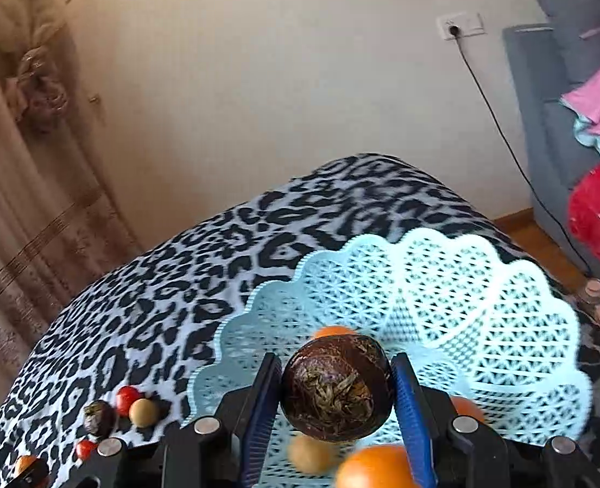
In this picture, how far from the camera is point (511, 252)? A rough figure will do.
roughly 0.24 m
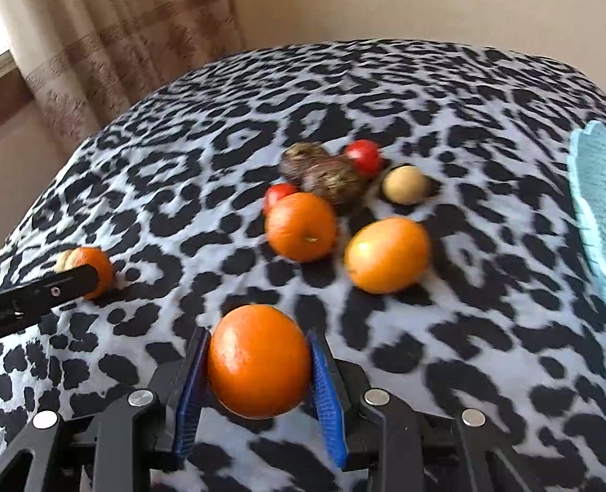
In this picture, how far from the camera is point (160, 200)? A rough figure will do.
roughly 0.27 m
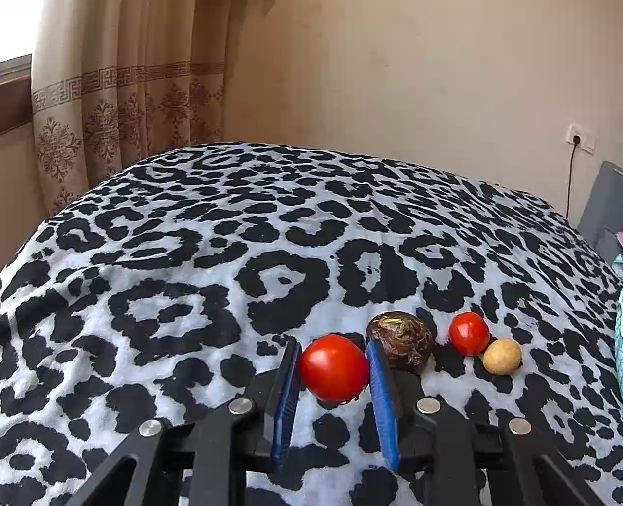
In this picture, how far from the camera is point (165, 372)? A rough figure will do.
roughly 0.15 m
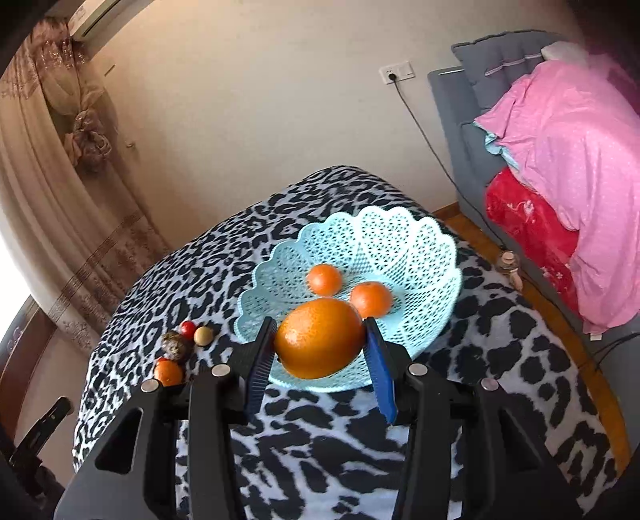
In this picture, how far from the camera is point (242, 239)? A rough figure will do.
roughly 0.49 m
